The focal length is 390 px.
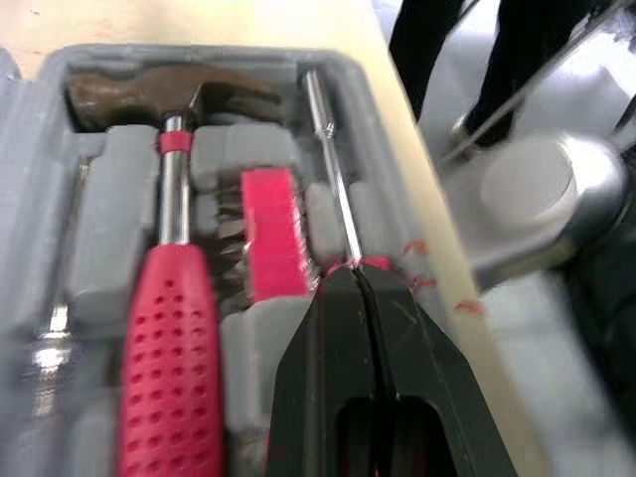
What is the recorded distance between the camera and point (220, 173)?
122mm

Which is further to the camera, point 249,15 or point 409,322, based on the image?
point 249,15

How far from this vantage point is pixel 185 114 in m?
0.131

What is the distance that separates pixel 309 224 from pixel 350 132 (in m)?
0.041

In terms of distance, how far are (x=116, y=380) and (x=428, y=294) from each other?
0.279ft

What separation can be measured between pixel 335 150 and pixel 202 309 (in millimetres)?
70

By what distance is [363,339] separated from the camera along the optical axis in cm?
6.5

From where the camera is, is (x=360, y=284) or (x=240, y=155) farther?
(x=240, y=155)

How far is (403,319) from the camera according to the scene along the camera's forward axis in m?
0.069

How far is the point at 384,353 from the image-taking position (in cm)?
6.2

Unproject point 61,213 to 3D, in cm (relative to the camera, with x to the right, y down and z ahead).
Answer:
(-7.6, -0.8, 11.3)

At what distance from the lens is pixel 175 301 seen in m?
0.099

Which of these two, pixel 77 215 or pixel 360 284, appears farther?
pixel 77 215

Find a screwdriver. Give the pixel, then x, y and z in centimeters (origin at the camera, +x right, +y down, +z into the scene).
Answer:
(333, 169), at (0.4, -2.3, 12.9)

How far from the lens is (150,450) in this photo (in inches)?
3.23

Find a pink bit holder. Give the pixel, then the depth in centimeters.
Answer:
(273, 234), 11.2 centimeters

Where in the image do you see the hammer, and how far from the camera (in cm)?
(170, 329), 9.5 cm

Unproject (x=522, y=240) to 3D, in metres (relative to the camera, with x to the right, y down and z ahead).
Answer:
(0.126, 0.001, 0.247)

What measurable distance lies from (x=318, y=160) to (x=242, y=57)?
5.5cm

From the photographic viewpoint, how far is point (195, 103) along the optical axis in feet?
0.438
